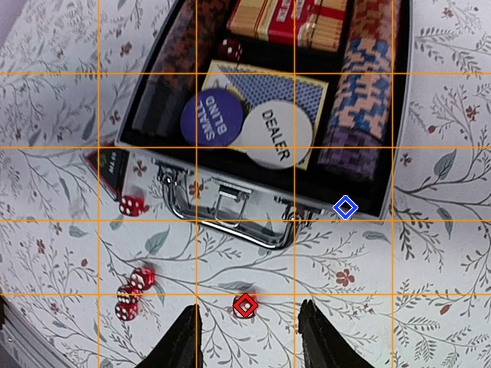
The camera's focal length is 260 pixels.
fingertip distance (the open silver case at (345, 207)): 92 mm.
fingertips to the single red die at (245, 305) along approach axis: 61 mm.
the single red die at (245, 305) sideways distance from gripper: 2 mm to the left.
